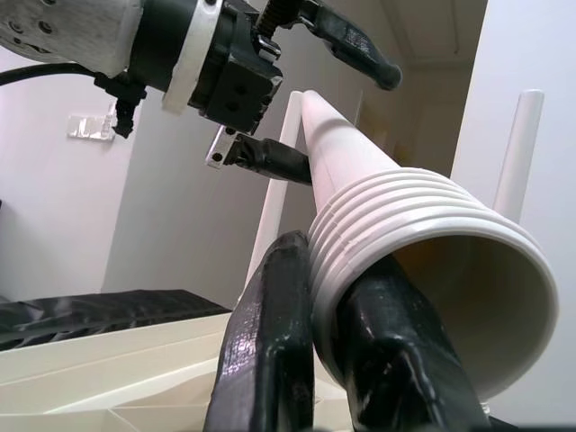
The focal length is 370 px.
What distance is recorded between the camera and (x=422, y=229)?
0.061 metres

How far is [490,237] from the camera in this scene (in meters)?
0.064

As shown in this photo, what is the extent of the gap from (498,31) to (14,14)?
0.994 metres

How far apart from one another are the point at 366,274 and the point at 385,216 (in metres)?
0.011

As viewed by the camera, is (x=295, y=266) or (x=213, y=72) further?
(x=213, y=72)

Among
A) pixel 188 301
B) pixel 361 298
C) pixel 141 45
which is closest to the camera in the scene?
pixel 361 298

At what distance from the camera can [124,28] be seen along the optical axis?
0.156 m

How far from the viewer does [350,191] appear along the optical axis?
7.8 cm

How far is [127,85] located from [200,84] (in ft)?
0.133

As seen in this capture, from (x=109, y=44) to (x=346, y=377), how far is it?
0.165m

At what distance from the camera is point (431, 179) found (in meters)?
0.078

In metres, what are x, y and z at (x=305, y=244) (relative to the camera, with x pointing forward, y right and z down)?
(0.080, 0.004, 0.007)

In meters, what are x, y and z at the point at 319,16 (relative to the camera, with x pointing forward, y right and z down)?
(0.169, 0.015, -0.090)

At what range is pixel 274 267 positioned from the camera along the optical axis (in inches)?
2.67

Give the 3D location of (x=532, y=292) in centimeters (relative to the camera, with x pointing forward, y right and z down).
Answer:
(7.0, 4.6, 1.6)

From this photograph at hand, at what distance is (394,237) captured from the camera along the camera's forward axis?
0.200 ft

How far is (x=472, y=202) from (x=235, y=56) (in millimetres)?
132

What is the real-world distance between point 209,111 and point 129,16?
1.98 inches

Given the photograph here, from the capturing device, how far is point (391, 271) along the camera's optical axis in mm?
64

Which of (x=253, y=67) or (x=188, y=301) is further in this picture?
(x=188, y=301)

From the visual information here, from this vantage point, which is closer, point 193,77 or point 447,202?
point 447,202

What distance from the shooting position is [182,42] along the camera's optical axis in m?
0.160

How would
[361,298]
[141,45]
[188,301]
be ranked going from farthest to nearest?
[188,301]
[141,45]
[361,298]
